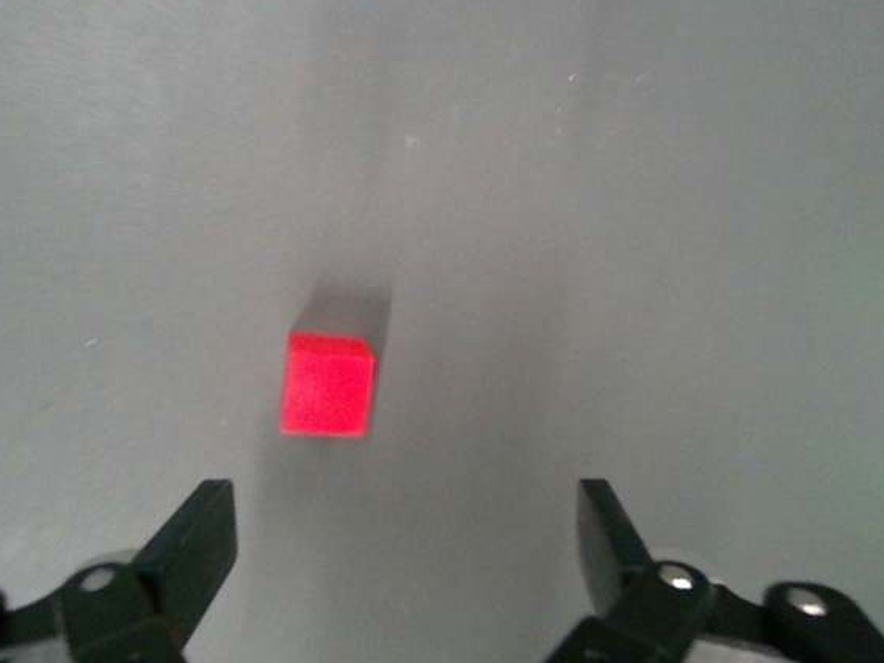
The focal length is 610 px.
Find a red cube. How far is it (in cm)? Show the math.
Position in the image: (329, 369)
Opposite edges: (283, 382), (371, 390)
Size in the image = sqrt((371 - 283)^2 + (390 - 382)^2) = 88 px
Actual size: about 3.6 cm
Distance = focal length * actual size / size in the image = 610 * 3.6 / 88 = 25.0 cm
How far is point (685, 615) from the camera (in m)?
0.095
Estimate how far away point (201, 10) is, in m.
0.246
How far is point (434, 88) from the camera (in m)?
0.276
